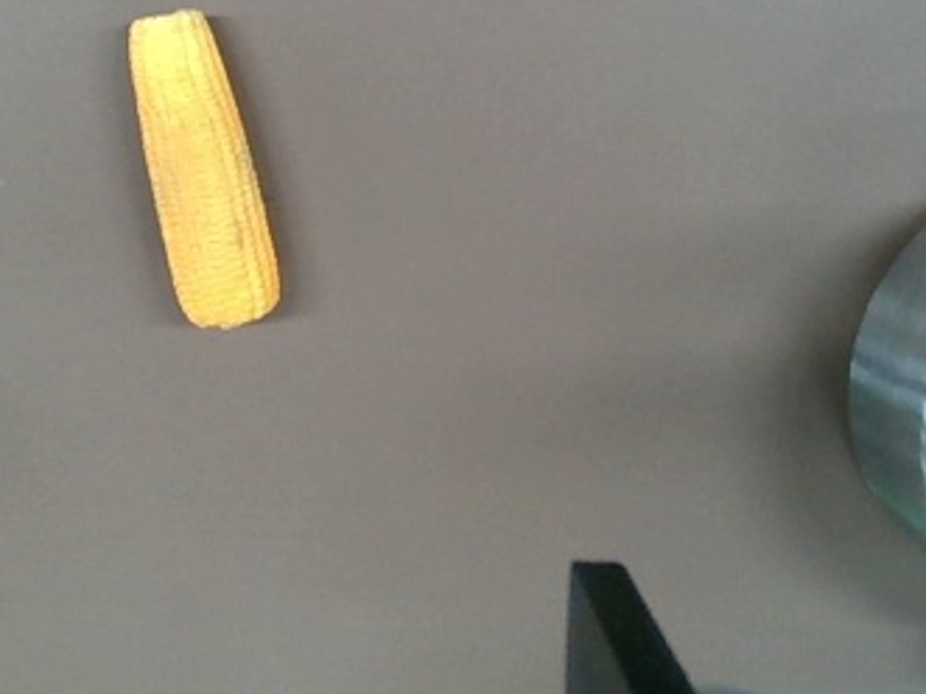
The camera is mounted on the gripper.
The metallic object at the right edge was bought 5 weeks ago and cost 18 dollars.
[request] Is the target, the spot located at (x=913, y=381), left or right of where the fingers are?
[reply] Right
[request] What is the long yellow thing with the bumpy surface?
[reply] An ear of corn
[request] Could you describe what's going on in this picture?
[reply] A few things sit on a plain grey-brown surface, with a yellow ear of corn at the upper left. Part of a shiny, curved metallic object shows at the right edge. A dark gripper finger pokes in from the bottom.
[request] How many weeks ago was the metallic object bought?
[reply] It was bought 5 weeks ago.
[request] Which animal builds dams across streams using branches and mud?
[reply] Beavers build dams from branches and mud.
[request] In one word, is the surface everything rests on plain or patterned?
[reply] Plain
